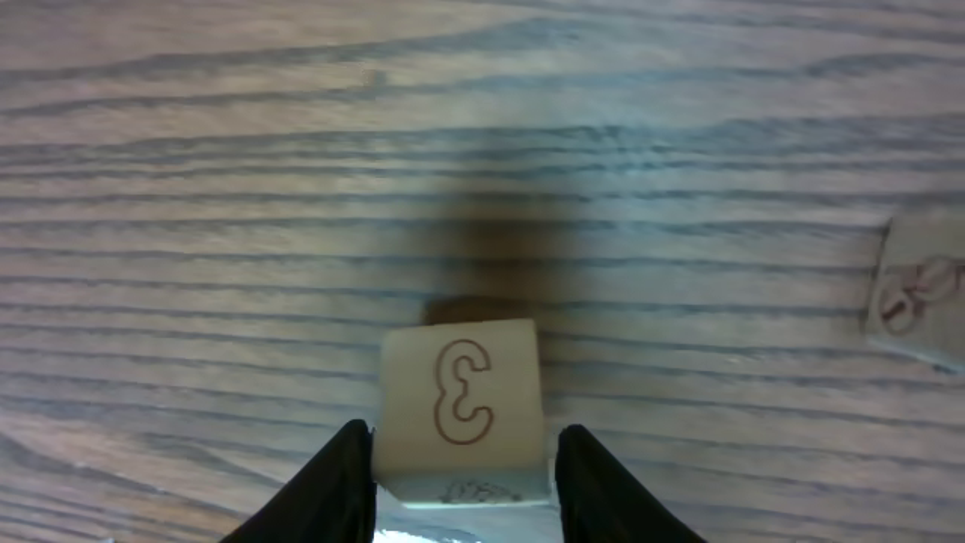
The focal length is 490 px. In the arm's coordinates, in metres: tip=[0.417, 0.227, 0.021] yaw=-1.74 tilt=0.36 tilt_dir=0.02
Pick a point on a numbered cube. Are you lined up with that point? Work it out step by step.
Numbered cube: at (459, 395)
Where the gripper would land: (477, 449)
Error right in the picture ≈ -0.002 m
Error up in the picture ≈ 0.014 m
Picture right, in the arm's axes = (cos(yaw), sin(yaw)) = (cos(-1.74), sin(-1.74)) = (-0.168, -0.986)
Picture up, in the arm's axes = (-sin(yaw), cos(yaw)) = (0.986, -0.168)
Move = error right * picture right + error up * picture up = -0.002 * (-0.168, -0.986) + 0.014 * (0.986, -0.168) = (0.014, 0.000) m
New position = tip + move = (0.417, 0.227) + (0.014, 0.000) = (0.431, 0.227) m
Length of the move = sqrt(0.014^2 + 0.000^2) = 0.014 m
Lined up (within 0.02 m)? 0.014 < 0.02, so yes
